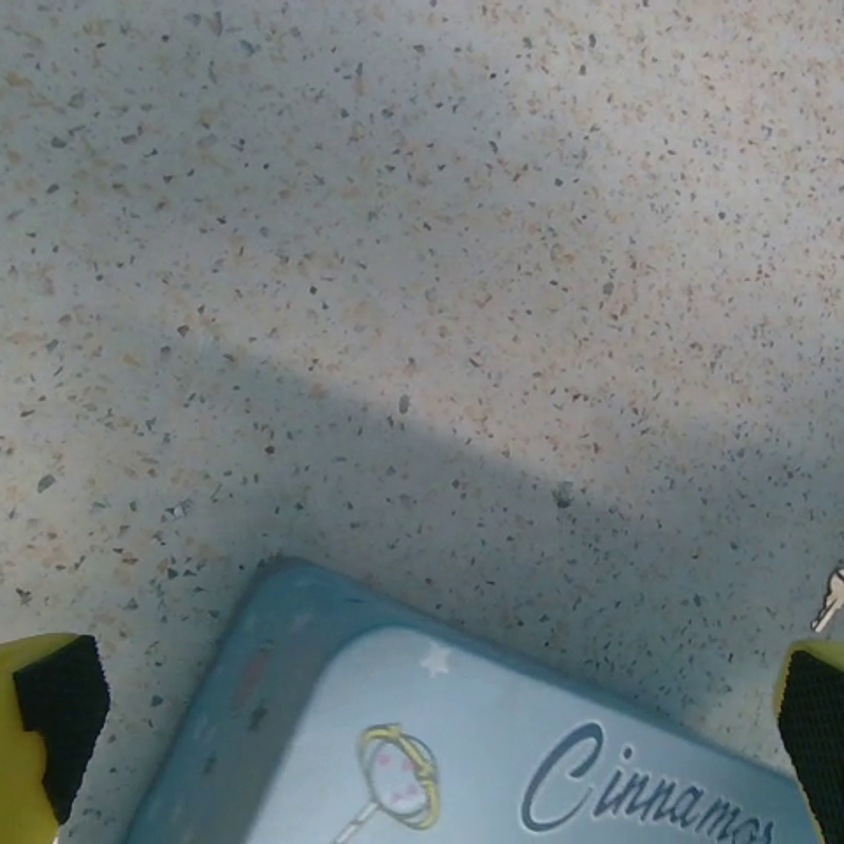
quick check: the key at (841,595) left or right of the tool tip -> right
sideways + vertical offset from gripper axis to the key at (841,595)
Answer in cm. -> right by 17.0; down by 12.1
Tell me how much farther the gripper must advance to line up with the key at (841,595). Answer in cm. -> 15.6
